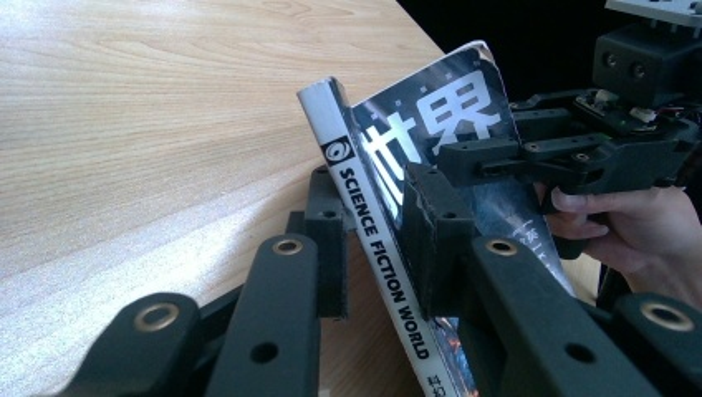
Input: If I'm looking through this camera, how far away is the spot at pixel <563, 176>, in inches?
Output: 7.0 in
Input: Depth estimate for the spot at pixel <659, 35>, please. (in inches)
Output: 7.0 in
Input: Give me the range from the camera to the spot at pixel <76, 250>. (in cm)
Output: 12.6 cm
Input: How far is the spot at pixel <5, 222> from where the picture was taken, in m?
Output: 0.119 m
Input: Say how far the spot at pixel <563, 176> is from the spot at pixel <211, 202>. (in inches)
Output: 6.7 in
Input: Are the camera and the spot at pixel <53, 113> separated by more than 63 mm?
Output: yes
